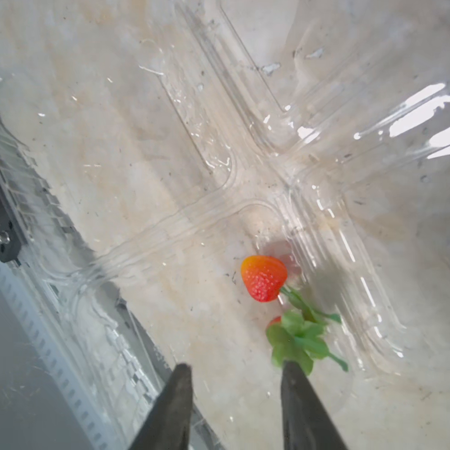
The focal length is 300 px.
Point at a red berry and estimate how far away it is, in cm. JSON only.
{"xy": [263, 277], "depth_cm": 14.8}
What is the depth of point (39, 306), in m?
0.29
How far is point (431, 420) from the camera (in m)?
0.14
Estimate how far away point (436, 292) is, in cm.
12.9
